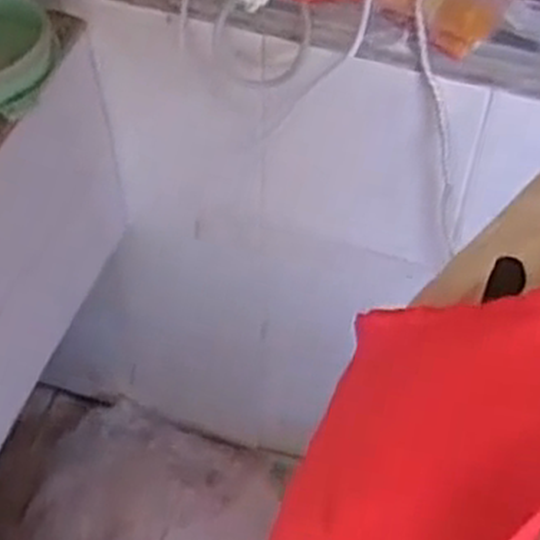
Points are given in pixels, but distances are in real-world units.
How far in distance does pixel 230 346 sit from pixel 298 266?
24.6 centimetres

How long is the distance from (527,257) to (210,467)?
128.8cm

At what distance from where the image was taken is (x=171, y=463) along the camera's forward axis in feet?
5.020

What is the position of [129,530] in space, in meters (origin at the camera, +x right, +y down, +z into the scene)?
(-0.203, 0.373, 1.497)

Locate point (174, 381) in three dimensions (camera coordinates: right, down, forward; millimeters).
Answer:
(-138, 157, 1466)

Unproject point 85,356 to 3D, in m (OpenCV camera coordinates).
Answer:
(-0.276, 0.127, 1.514)

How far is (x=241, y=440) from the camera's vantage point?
1525 millimetres

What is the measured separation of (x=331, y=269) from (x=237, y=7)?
357 millimetres

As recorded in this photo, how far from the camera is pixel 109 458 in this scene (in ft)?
5.031

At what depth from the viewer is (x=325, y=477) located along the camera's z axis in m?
0.303

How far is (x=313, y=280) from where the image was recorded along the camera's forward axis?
3.726 feet

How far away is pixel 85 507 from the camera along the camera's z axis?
150.6cm

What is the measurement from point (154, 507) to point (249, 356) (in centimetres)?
32.2

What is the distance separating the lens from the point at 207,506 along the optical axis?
59.23 inches

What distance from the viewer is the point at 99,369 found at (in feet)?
4.991

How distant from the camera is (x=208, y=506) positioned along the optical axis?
1505mm

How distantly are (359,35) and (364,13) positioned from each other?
0.018m
